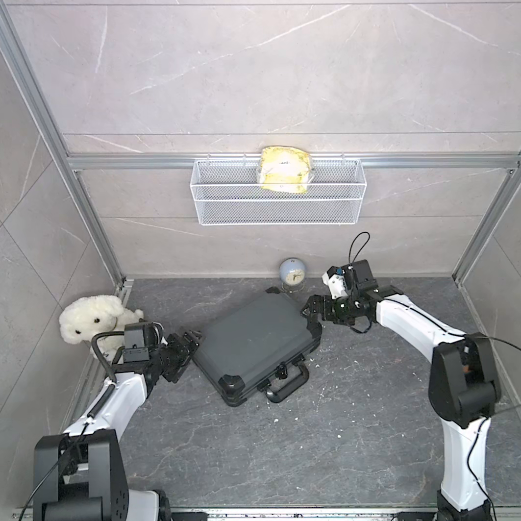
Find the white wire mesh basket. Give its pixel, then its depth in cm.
(219, 194), 90.6 cm
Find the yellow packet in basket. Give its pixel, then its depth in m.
(284, 169), 0.877 m
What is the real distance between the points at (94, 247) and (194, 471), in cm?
74.7
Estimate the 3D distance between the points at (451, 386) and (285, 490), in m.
0.46
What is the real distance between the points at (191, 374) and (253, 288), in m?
0.36
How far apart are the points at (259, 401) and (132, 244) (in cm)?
66.2
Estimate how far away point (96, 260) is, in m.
1.15
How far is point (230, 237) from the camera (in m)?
1.16
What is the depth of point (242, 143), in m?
0.92
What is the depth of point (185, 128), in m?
0.89
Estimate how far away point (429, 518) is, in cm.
76.9
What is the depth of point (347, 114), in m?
0.86
